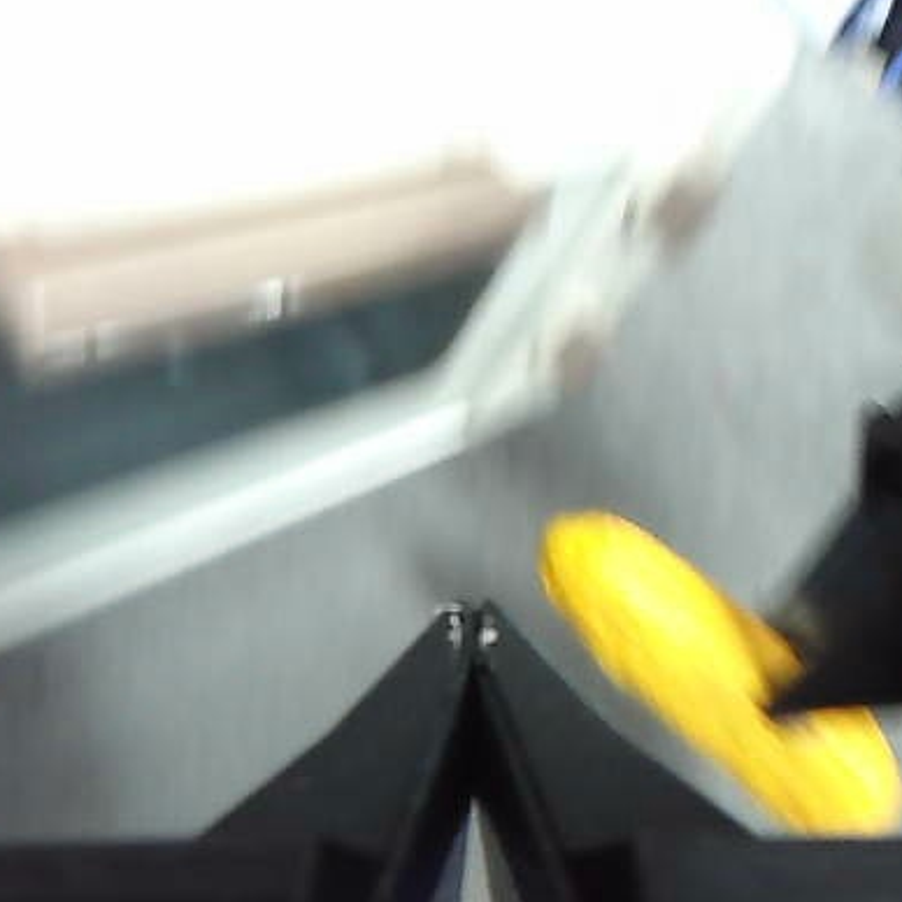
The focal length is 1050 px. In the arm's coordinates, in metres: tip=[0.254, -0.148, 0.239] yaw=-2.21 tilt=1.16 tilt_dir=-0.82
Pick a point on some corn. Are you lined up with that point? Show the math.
Corn: at (686, 645)
Where the gripper would land if lowered straight down: below the image
Offset right in the image: about 0.103 m
Offset up in the image: about 0.091 m
Image right, in the arm's axes = (cos(yaw), sin(yaw)) = (cos(-2.21), sin(-2.21)) = (-0.597, -0.803)
Image up, in the arm's axes = (-sin(yaw), cos(yaw)) = (0.803, -0.597)
Move = offset right * image right + offset up * image up = 0.103 * (-0.597, -0.803) + 0.091 * (0.803, -0.597) = (0.012, -0.137) m
Target = tip + move = (0.254, -0.148) + (0.012, -0.137) = (0.266, -0.285) m
Distance to move = sqrt(0.012^2 + (-0.137)^2) = 0.138 m
Lined up (within 0.02 m)? 0.138 >= 0.02, so no
